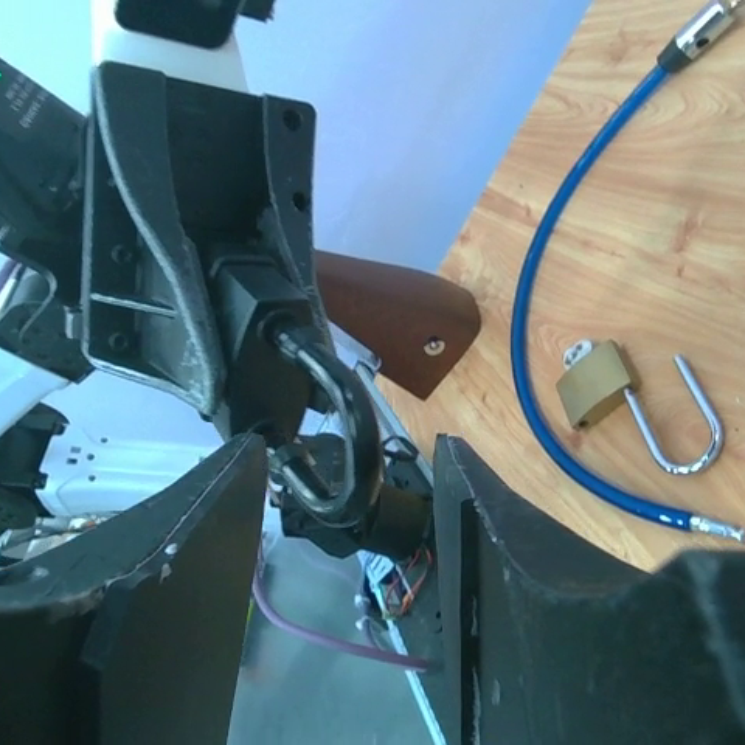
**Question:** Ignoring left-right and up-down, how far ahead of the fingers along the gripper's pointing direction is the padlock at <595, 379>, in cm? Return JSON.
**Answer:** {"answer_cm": 22.1}

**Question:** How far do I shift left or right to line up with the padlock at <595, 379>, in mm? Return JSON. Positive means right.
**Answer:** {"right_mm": 170}

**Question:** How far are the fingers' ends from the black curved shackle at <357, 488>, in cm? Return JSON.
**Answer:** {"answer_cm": 1.4}

